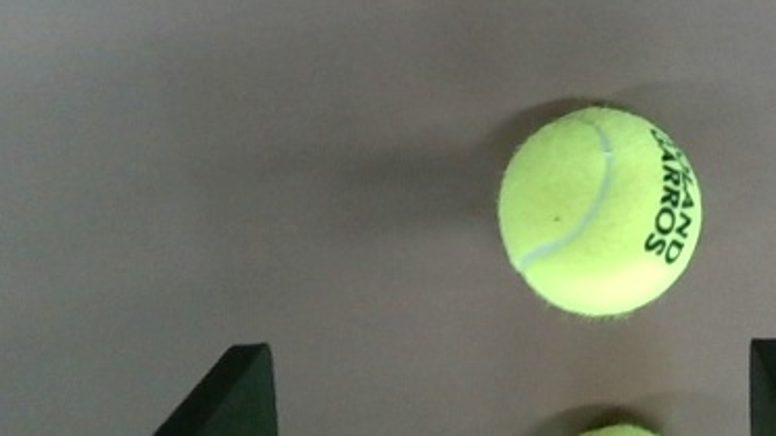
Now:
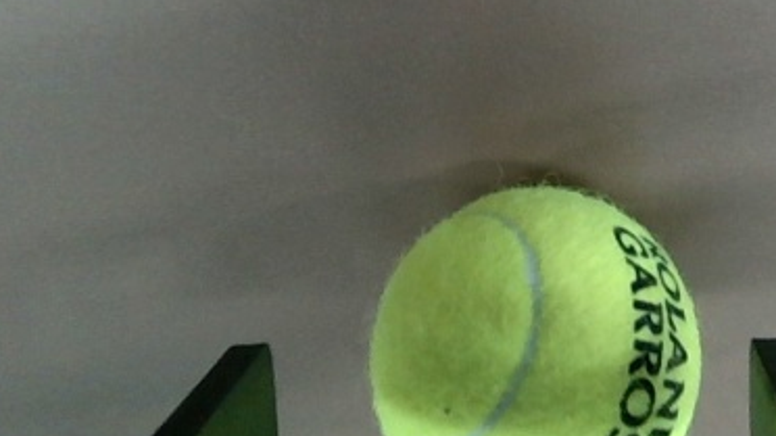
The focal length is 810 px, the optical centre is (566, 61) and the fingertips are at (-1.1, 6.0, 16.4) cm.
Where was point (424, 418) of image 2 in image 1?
[541, 226]
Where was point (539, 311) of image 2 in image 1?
[609, 166]
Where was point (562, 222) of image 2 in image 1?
[620, 122]
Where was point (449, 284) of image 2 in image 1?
[555, 153]
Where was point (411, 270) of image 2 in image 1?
[528, 149]
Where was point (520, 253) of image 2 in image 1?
[596, 136]
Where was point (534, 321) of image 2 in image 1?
[606, 171]
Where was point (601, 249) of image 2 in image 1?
[644, 136]
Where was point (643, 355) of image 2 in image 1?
[668, 195]
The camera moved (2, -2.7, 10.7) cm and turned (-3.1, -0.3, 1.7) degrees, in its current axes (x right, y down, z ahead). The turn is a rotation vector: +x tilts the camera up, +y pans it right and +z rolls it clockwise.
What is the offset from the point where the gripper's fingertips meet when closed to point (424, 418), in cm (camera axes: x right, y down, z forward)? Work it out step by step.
Same point in image 1: (541, 226)
Lens distortion: small
Without the rotation = (541, 226) rotated by (3.1, 0.3, -1.7) degrees = (550, 181)
Disparity in y = 181 − 418 = -237 px
Pixels from centre = 181 − 61 = 120 px
Depth = (focal length × move down − pixels from centre × move ahead) ÷ disparity = (810 × (-2.7) − 120 × 10.7) ÷ (-237) = (-2187 − 1284) ÷ (-237) = -3471 ÷ (-237) = 14.6 cm
Right of the camera = (x − centre x) × depth ÷ focal length = (424 − 566) × 14.6 ÷ 810 = -2.6 cm
Down from the camera = (y − centre y) × depth ÷ focal length = (418 − 61) × 14.6 ÷ 810 = 6.4 cm
From the fingertips = (right, down, depth) − fingertips = (-2.6, 6.4, 14.6) − (-1.1, 6.0, 16.4) = (-1.5, 0.4, -1.8) cm
If I closed now, would that point be between the fingertips? yes
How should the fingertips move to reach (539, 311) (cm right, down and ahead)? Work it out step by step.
Same point in image 1: (609, 166)
Lens distortion: small
Without the rotation = (609, 166) rotated by (3.1, 0.3, -1.7) degrees = (615, 120)
Disparity in y = 120 − 311 = -191 px
Pixels from centre = 120 − 61 = 59 px
Depth = (focal length × move down − pixels from centre × move ahead) ÷ disparity = (810 × (-2.7) − 59 × 10.7) ÷ (-191) = (-2187 − 631.3) ÷ (-191) = -2818.3 ÷ (-191) = 14.8 cm
Right of the camera = (x − centre x) × depth ÷ focal length = (539 − 566) × 14.8 ÷ 810 = -0.5 cm
Down from the camera = (y − centre y) × depth ÷ focal length = (311 − 61) × 14.8 ÷ 810 = 4.6 cm
From the fingertips = (right, down, depth) − fingertips = (-0.5, 4.6, 14.8) − (-1.1, 6.0, 16.4) = (0.6, -1.4, -1.6) cm
If I closed now, would that point be between the fingertips? maybe
